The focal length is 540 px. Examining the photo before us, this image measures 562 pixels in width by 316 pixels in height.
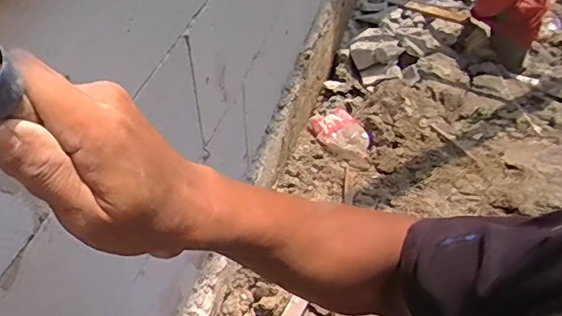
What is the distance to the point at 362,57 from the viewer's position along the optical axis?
149.3cm

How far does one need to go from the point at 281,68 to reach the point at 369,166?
1.004ft

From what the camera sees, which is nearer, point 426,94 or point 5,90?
point 5,90

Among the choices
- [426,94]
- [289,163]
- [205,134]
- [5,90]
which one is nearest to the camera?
[5,90]

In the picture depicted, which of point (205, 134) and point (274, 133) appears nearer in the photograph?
point (205, 134)

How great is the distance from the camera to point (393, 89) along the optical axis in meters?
1.401

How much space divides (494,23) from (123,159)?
1.395 meters

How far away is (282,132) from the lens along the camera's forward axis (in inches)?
44.26

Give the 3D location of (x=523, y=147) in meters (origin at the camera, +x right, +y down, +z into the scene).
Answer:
(0.567, -0.026, 1.267)

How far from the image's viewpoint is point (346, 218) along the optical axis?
41.3cm

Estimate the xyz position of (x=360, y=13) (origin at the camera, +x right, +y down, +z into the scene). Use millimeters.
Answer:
(245, -443, 1666)

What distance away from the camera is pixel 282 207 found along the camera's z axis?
375 mm

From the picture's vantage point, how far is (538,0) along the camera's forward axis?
134.8 centimetres

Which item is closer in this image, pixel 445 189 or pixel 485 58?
pixel 445 189

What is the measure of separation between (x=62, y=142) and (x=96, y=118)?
0.74 inches

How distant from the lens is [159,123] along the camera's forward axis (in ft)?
2.259

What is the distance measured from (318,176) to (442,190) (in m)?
0.276

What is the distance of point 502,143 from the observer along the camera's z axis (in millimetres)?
1296

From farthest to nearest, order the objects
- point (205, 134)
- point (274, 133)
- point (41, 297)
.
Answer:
point (274, 133), point (205, 134), point (41, 297)

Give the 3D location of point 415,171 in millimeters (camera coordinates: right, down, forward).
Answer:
(306, 32, 1237)

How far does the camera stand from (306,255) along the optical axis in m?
0.377

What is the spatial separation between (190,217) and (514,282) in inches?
7.59

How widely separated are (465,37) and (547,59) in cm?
37.9
